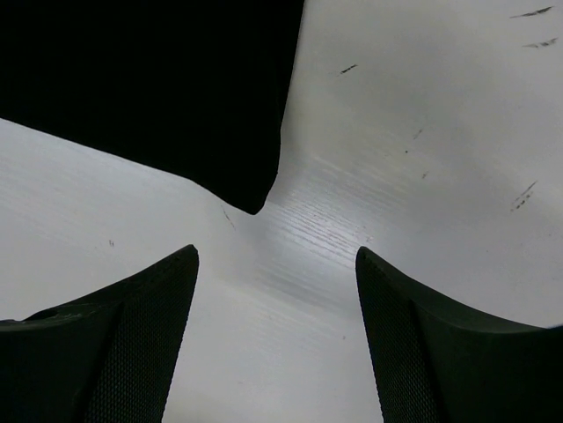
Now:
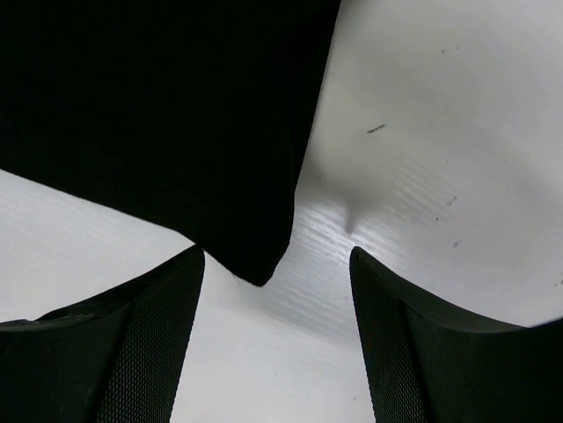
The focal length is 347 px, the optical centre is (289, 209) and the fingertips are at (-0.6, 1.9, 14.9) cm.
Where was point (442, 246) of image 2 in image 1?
[413, 178]
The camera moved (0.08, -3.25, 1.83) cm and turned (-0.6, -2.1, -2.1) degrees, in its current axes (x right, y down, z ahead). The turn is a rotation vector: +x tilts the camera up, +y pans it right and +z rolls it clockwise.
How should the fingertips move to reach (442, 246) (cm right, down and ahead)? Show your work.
In image 1: (413, 178)
Lens distortion: small
Without the rotation = (413, 178) rotated by (0.6, 2.1, 2.1) degrees = (429, 179)
Shift in y = 179 - 246 = -67 px
Pixels from centre = 179 - 209 = -30 px
Depth = (focal length * move down - pixels from centre * move ahead) / shift = (347 * (-3.25) - (-30) * 1.83) / (-67) = (-1127.75 - (-54.9)) / (-67) = -1072.85 / (-67) = 16.0 cm
Right of the camera = (x - centre x) * depth / focal length = (442 - 289) * 16.0 / 347 = 7.1 cm
Down from the camera = (y - centre y) * depth / focal length = (246 - 209) * 16.0 / 347 = 1.7 cm
From the fingertips = (right, down, depth) - fingertips = (7.1, 1.7, 16.0) - (-0.6, 1.9, 14.9) = (7.7, -0.2, 1.1) cm
Between the fingers? no
